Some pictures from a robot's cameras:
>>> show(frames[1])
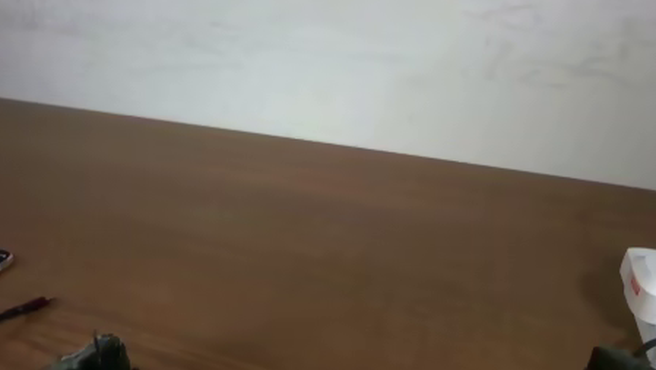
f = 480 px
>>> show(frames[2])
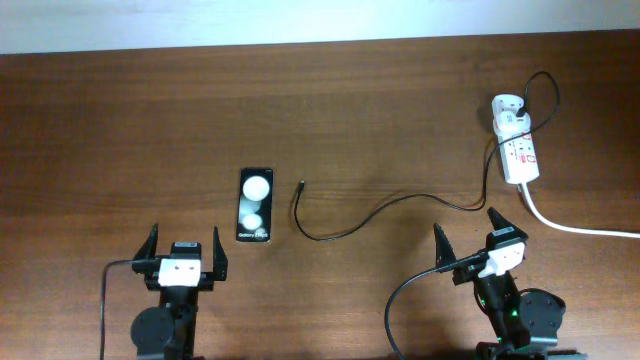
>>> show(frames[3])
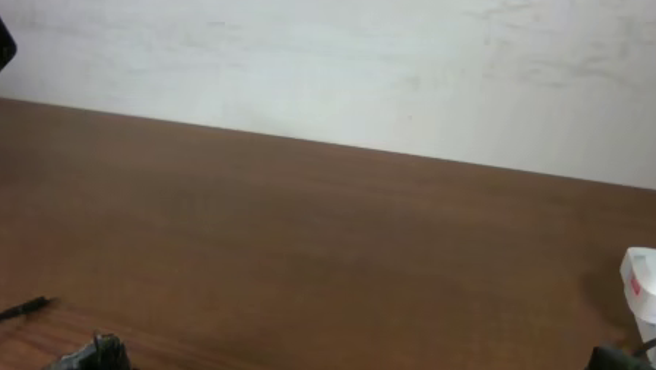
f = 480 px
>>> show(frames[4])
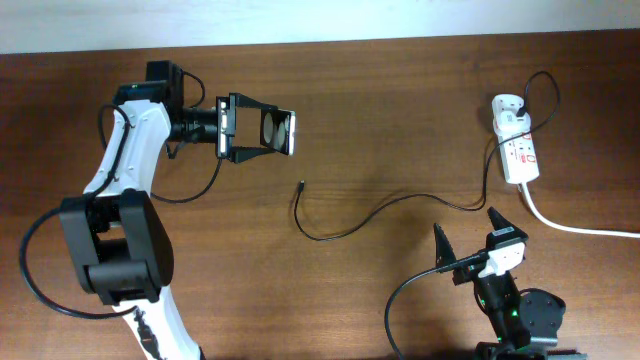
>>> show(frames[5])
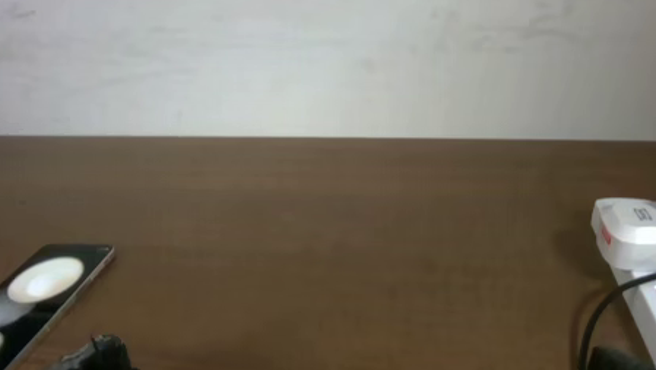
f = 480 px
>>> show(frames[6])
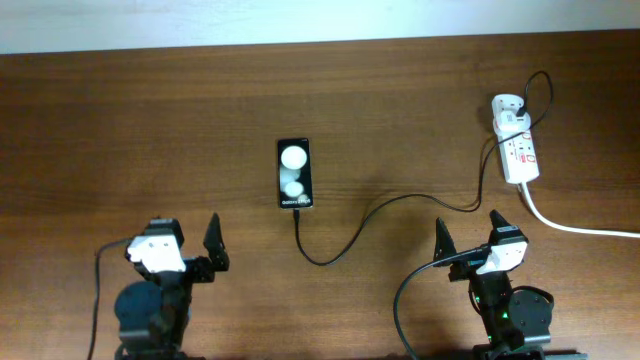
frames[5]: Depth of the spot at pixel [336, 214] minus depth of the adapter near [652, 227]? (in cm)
16.1 cm.
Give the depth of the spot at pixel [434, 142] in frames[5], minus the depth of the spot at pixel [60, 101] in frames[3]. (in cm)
-17.0 cm.
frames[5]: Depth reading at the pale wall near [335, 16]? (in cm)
57.1 cm.
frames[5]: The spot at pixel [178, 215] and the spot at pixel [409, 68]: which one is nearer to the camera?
The spot at pixel [178, 215].
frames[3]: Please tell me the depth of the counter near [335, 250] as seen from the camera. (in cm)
43.7 cm.
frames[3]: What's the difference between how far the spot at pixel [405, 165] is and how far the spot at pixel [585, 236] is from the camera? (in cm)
14.6 cm.
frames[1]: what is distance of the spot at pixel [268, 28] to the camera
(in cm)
61.9 cm.
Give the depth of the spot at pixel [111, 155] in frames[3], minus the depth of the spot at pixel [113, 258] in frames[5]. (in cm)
17.9 cm.
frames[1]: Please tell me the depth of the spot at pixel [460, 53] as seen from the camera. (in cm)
56.0 cm.
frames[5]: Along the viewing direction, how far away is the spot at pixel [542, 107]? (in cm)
57.2 cm.
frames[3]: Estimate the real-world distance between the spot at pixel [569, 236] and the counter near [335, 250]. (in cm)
23.6 cm.
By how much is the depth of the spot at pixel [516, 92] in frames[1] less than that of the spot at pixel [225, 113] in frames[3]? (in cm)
13.5 cm.
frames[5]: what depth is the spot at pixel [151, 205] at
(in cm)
52.3 cm.
